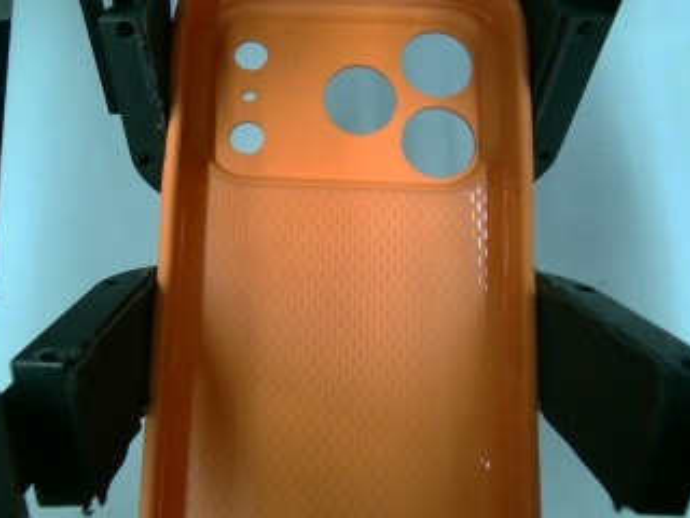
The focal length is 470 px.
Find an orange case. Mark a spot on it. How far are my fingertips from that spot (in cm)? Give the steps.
Where the fingertips would meet: pixel (330, 286), depth ≈ 11.2 cm
Orange case: pixel (346, 406), depth ≈ 9.2 cm
Ahead = object depth − fingertip depth = 9.2 − 11.2 = -2.0 cm
Right of the fingertips ≈ 0.2 cm
Down from the fingertips ≈ 2.2 cm
Straight-line distance = √(ahead² + right² + down²) = √((-2.0)² + 0.2² + 2.2²) = 3.0 cm
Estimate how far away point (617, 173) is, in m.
0.201
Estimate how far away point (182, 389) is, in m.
0.091
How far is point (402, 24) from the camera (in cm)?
9.6
